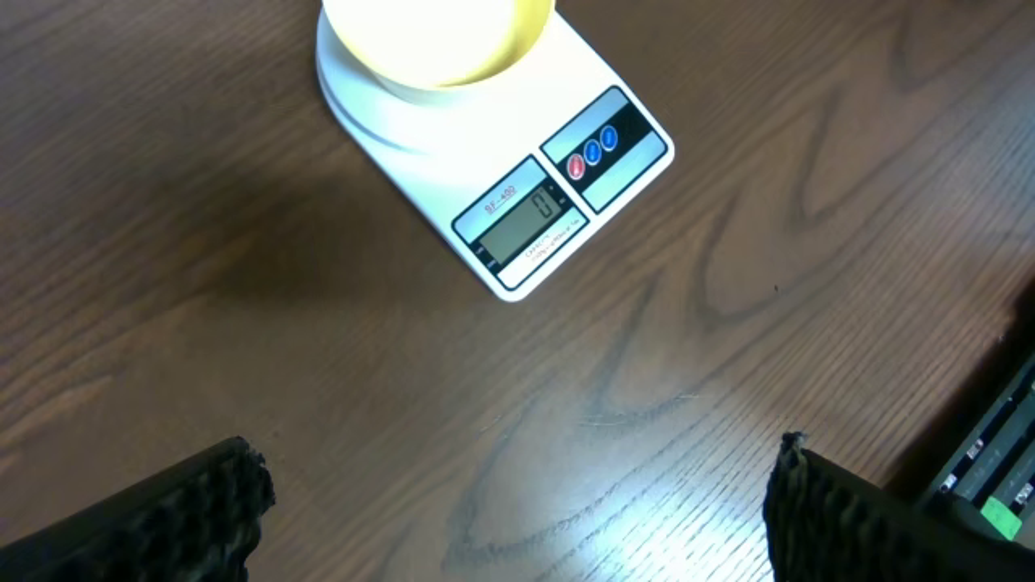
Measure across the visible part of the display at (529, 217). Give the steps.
Real size ≈ 5.2 cm
Edge pixels: (489, 253), (552, 197)
Apparent size = √((552 − 489)² + (253 − 197)²) = 84 px
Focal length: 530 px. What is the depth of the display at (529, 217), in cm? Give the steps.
Depth = focal length × real size / apparent size = 530 × 5.2 / 84 = 32.8 cm
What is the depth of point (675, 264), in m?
0.342
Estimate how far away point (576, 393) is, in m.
0.324
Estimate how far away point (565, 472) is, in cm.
31.6
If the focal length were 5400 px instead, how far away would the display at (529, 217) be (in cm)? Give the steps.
Depth = focal length × real size / apparent size = 5400 × 5.2 / 84 = 334.3 cm
